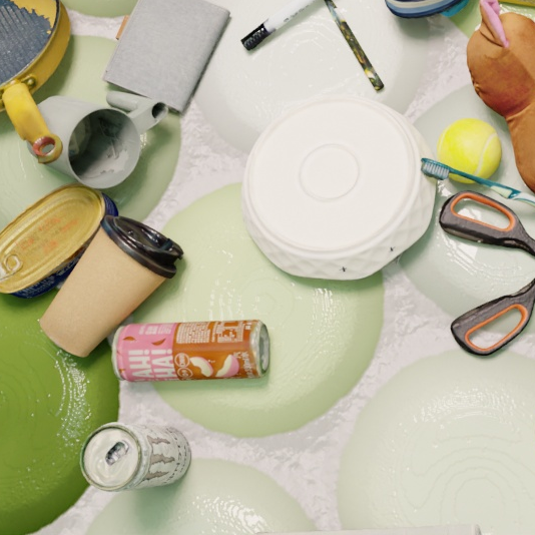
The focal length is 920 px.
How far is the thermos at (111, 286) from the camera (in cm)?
93.2
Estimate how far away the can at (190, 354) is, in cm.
91.1
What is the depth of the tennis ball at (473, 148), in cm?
92.4
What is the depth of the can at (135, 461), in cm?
84.6
